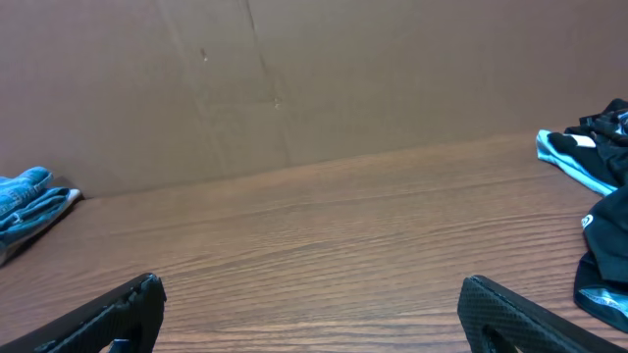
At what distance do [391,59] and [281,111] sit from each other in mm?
214

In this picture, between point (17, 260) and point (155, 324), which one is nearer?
point (155, 324)

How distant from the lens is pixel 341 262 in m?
0.370

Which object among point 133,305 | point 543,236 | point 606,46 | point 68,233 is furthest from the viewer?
point 68,233

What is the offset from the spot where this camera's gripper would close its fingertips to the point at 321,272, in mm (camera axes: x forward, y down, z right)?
(267, 76, 12)

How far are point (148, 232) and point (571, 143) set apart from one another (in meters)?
0.648

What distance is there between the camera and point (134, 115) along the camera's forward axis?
2.032ft

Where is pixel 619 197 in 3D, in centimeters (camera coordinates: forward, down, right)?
(31.7, 2.3, 31.0)

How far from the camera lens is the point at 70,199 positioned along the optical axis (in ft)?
2.217

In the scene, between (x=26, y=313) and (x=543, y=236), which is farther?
(x=26, y=313)

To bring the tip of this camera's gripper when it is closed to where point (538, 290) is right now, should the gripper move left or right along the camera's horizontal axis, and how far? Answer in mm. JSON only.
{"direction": "right", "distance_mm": 204}

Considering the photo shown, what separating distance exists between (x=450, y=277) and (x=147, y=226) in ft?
1.577

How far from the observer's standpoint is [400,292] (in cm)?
31.4

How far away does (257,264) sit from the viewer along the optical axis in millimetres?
398

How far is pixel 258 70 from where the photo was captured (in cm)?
56.3

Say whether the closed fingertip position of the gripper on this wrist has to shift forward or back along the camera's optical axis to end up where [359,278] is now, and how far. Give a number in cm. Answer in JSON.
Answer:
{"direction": "forward", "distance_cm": 24.6}

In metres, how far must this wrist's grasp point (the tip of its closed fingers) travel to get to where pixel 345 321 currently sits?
0.230

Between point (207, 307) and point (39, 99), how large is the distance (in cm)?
57.9

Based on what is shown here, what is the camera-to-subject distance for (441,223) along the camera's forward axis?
1.295 feet

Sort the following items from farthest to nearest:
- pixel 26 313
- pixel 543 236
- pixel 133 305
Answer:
pixel 26 313 > pixel 543 236 > pixel 133 305

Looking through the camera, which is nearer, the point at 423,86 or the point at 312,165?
the point at 423,86

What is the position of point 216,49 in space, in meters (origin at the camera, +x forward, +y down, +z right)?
(0.551, -0.218, -0.165)

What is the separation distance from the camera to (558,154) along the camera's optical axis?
44.4 cm

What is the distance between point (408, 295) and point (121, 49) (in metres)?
0.607

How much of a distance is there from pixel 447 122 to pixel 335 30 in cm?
26.0

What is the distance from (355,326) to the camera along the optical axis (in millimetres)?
290

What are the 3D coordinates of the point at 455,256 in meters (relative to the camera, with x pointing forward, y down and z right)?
(0.341, 0.088, 0.156)
